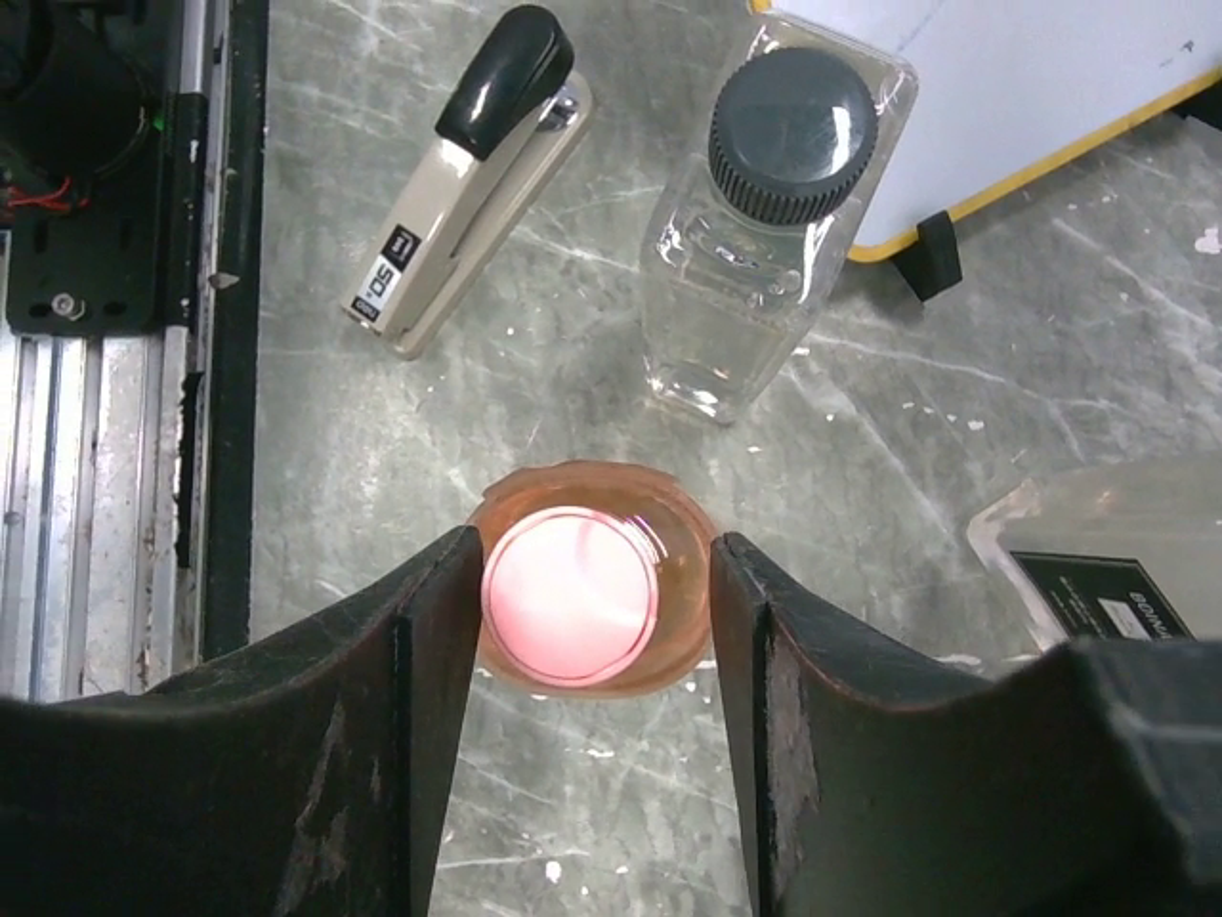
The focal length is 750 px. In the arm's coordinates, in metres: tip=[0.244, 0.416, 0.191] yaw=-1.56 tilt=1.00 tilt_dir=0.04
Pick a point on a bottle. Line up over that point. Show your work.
Bottle: at (760, 209)
Going straight down, the gripper lands at: (609, 537)
Offset right in the picture: about 0.032 m
Offset up in the picture: about 0.072 m
Picture right, in the arm's axes = (cos(yaw), sin(yaw)) = (cos(-1.56), sin(-1.56)) = (0.011, -1.000)
Picture up, in the arm's axes = (-sin(yaw), cos(yaw)) = (1.000, 0.011)
Move = offset right * picture right + offset up * picture up = 0.032 * (0.011, -1.000) + 0.072 * (1.000, 0.011) = (0.072, -0.031) m
Goal = tip + move = (0.244, 0.416) + (0.072, -0.031) = (0.316, 0.385) m
Length of the move = sqrt(0.072^2 + (-0.031)^2) = 0.078 m
Lined up before the move (within 0.02 m)? 0.078 >= 0.02, so no
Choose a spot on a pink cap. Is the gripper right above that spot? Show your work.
Pink cap: at (569, 577)
Going straight down, the gripper lands at: (609, 537)
Offset right in the picture: about -0.007 m
Offset up in the picture: about -0.007 m
Picture right, in the arm's axes = (cos(yaw), sin(yaw)) = (cos(-1.56), sin(-1.56)) = (0.011, -1.000)
Picture up, in the arm's axes = (-sin(yaw), cos(yaw)) = (1.000, 0.011)
Move = offset right * picture right + offset up * picture up = -0.007 * (0.011, -1.000) + (-0.007) * (1.000, 0.011) = (-0.007, 0.007) m
Goal = tip + move = (0.244, 0.416) + (-0.007, 0.007) = (0.237, 0.423) m
Length of the move = sqrt((-0.007)^2 + 0.007^2) = 0.010 m
Lined up (within 0.02 m)? 0.010 < 0.02, so yes
